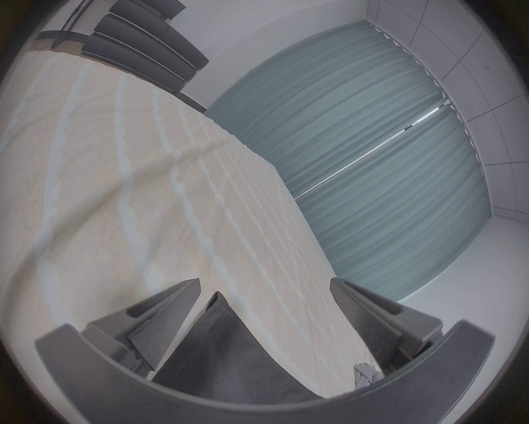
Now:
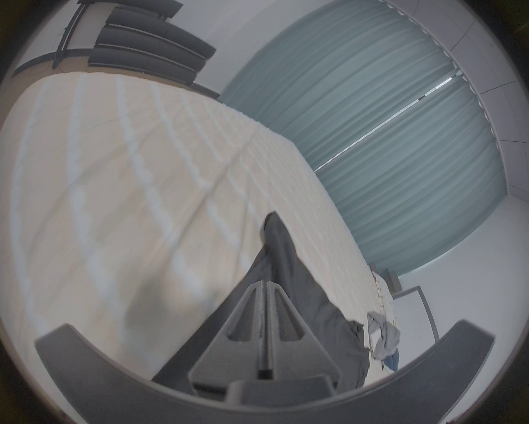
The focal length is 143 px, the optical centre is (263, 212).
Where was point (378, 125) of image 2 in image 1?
[365, 154]
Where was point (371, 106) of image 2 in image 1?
[359, 134]
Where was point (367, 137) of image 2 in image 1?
[353, 165]
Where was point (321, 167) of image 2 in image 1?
[301, 195]
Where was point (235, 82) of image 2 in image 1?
[223, 99]
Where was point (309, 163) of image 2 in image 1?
[289, 189]
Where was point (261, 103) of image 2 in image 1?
[246, 123]
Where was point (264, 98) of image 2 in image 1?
[249, 118]
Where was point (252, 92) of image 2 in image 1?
[239, 110]
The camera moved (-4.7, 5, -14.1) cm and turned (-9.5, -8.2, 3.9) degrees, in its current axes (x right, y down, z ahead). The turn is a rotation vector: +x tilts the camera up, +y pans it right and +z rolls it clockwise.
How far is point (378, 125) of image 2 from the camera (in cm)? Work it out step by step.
In image 1: (365, 154)
Lens distortion: too large to triangulate
Depth by eye ≈ 99.8 cm
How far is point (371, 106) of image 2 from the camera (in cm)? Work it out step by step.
In image 1: (359, 134)
Lens distortion: too large to triangulate
Depth by eye ≈ 96.4 cm
